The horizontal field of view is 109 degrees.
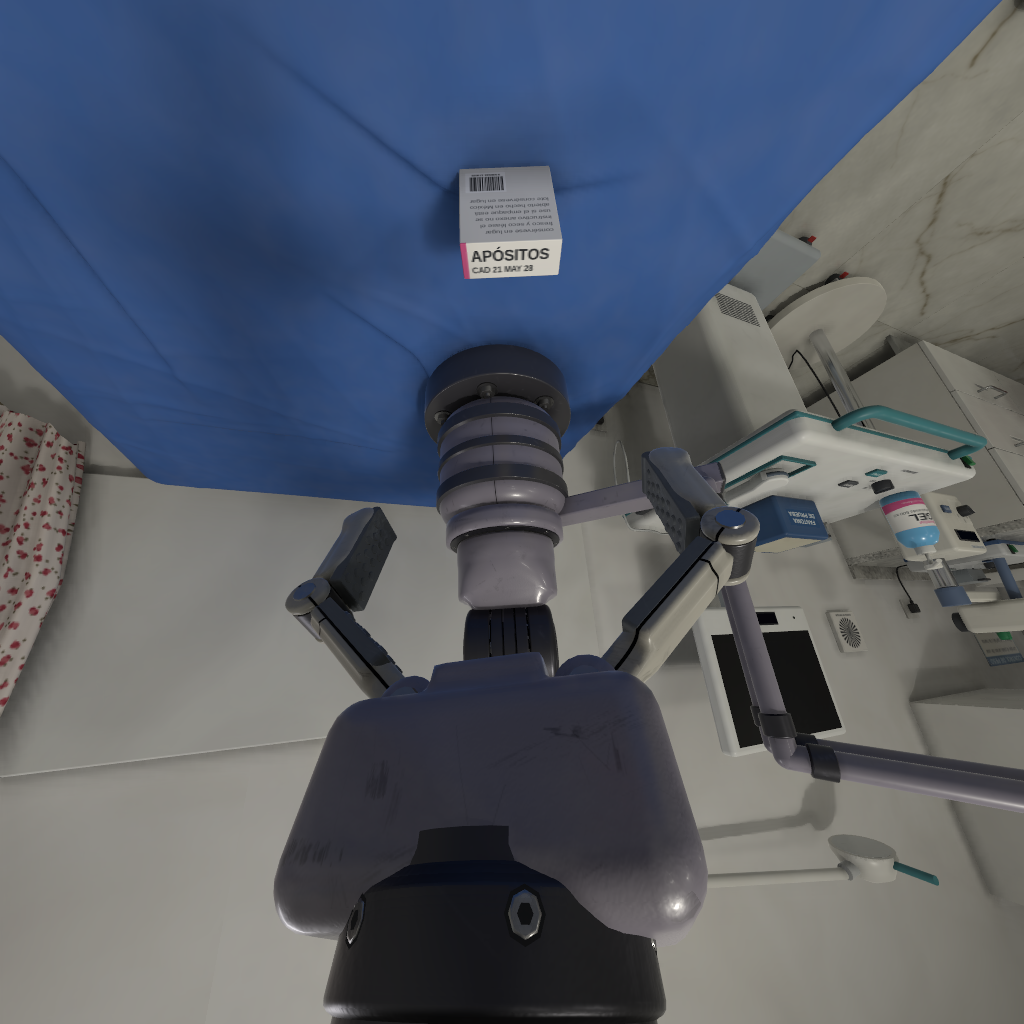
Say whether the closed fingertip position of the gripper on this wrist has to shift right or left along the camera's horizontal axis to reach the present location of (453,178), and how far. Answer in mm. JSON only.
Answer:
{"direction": "left", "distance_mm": 45}

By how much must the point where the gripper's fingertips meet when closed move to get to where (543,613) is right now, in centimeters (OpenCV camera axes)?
(3.4, 11.2, 24.9)

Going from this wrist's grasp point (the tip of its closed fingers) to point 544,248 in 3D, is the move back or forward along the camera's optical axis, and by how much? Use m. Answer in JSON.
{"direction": "forward", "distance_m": 0.120}

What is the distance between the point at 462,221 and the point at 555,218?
0.065 meters

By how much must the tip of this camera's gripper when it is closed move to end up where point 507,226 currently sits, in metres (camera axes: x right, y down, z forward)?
(-0.002, -0.193, 0.121)

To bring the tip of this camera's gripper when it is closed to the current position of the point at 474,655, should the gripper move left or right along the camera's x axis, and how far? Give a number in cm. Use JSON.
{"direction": "left", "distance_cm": 3.5}

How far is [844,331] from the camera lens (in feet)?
4.546

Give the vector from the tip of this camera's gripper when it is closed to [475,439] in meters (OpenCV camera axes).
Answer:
(-0.040, -0.077, 0.279)

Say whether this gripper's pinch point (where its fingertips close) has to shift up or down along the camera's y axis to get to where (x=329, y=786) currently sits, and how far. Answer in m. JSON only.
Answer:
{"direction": "down", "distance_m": 0.045}

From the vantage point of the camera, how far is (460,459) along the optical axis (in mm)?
413

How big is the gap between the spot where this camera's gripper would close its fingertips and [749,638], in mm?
298

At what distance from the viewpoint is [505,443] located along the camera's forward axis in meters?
0.403

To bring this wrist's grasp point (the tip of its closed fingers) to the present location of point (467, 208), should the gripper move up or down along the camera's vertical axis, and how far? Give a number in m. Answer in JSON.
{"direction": "up", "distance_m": 0.212}

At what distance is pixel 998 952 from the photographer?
3.655ft

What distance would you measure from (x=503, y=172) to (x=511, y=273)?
0.280 feet

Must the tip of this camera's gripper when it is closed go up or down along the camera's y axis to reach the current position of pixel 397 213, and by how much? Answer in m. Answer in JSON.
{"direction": "up", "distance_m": 0.246}

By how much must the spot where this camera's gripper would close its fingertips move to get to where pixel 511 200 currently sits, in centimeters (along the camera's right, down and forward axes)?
(0.1, -22.0, 13.2)

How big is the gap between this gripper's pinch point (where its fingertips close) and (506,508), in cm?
25.4

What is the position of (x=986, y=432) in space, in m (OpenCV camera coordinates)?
(1.671, -0.280, 1.269)
